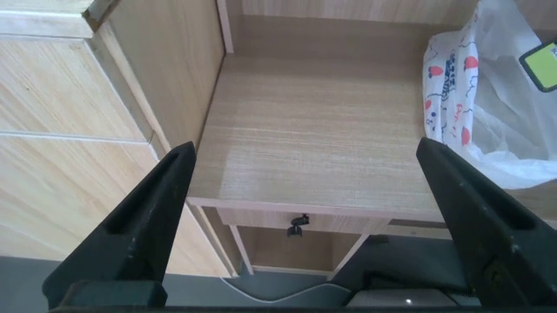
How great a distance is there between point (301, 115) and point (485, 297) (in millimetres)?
411

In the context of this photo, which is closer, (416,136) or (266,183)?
(266,183)

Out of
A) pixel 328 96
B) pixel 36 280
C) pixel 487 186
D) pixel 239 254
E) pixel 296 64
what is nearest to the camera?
pixel 487 186

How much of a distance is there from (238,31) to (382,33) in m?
0.306

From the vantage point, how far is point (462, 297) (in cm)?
94.1

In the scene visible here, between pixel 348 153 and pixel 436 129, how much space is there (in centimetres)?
13.4

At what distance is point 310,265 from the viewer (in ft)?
2.937

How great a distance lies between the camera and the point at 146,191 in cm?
9.8

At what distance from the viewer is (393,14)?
62.5 centimetres

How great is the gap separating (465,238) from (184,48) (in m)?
0.371

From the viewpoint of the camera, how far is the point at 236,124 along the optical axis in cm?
46.4

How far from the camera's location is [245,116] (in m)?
0.473

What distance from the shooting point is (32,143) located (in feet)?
1.074

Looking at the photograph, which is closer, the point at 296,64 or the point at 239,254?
the point at 296,64

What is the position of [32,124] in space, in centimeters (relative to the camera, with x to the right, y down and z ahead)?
(-25.5, -3.9, 29.7)

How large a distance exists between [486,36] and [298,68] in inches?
13.71

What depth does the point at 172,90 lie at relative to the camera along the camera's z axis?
1.119 ft

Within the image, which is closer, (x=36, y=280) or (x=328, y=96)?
(x=328, y=96)

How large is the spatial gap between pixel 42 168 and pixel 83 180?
4.8 centimetres

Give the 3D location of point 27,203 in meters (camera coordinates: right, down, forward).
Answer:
(-0.427, 0.070, 0.487)

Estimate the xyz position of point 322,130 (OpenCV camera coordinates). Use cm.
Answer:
(7.0, -4.9, 46.2)

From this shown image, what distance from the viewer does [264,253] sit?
909 mm

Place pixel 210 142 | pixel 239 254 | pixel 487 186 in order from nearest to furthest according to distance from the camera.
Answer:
pixel 487 186
pixel 210 142
pixel 239 254
